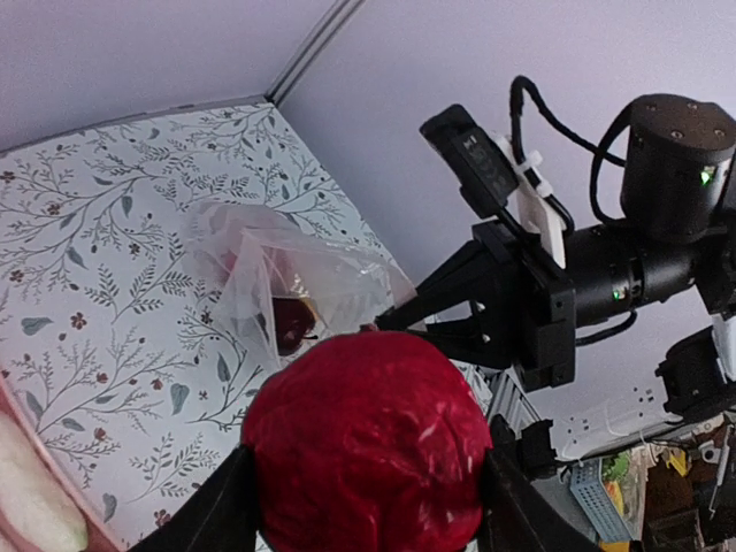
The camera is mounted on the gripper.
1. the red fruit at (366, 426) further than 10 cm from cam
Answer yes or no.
No
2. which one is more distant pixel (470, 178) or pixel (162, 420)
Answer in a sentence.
Between pixel (470, 178) and pixel (162, 420), the one lying at greater depth is pixel (162, 420).
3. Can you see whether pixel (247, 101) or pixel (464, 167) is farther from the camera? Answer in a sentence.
Seen from the camera, of pixel (247, 101) and pixel (464, 167) the further one is pixel (247, 101).
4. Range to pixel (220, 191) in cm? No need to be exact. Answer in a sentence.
In this image, the depth of pixel (220, 191) is roughly 51 cm.
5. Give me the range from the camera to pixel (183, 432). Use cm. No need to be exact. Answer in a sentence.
The distance from the camera to pixel (183, 432) is 33 cm.
